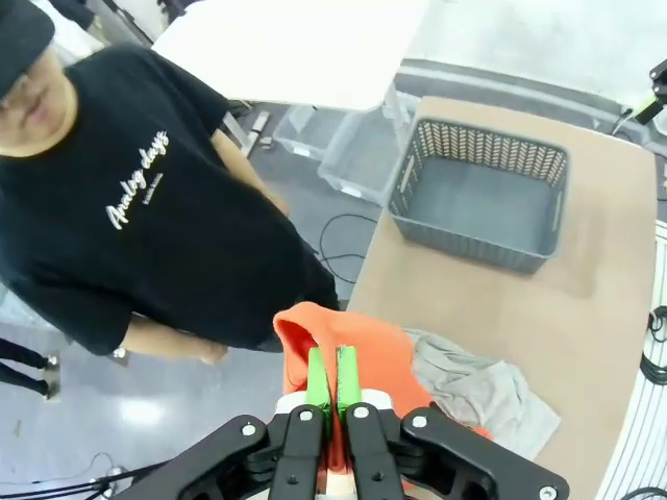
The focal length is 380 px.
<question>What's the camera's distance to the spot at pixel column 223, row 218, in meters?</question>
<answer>0.640 m</answer>
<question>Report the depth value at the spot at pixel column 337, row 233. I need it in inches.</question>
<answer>70.2 in</answer>
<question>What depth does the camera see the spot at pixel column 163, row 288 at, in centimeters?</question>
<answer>56.9 cm</answer>
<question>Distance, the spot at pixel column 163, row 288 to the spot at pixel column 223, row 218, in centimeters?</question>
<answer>16.1 cm</answer>
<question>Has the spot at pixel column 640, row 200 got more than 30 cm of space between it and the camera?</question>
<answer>yes</answer>
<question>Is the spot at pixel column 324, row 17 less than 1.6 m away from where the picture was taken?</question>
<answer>yes</answer>
